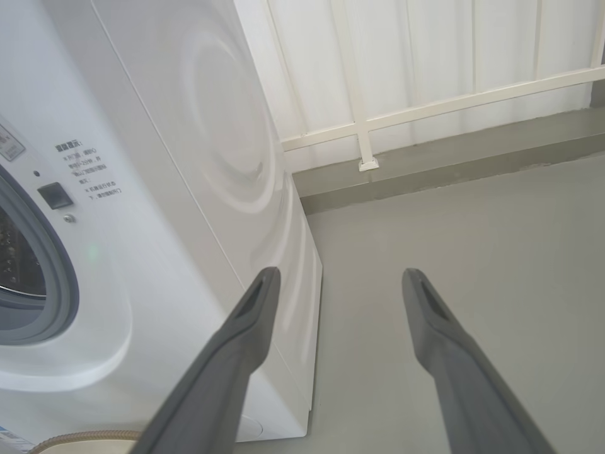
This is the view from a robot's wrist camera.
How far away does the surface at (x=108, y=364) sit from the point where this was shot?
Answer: Roughly 16.0 in
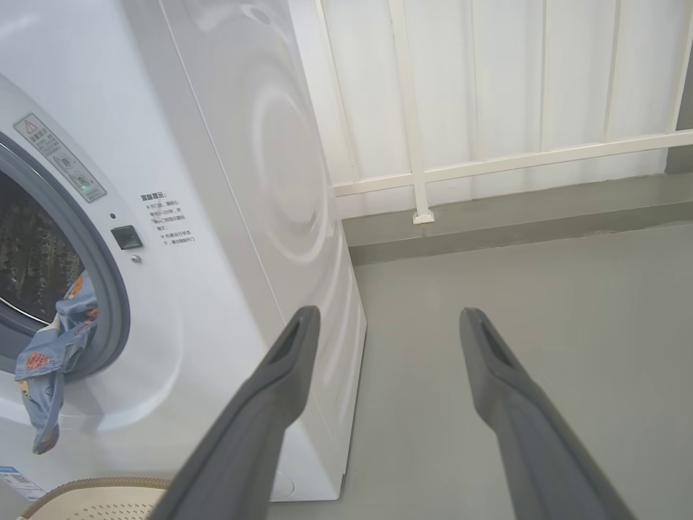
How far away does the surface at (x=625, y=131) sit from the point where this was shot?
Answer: Roughly 43.2 in
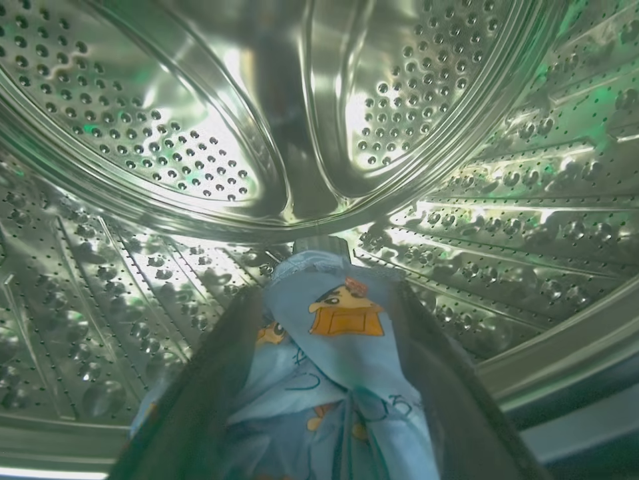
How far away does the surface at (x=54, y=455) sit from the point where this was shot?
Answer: Roughly 5.2 in
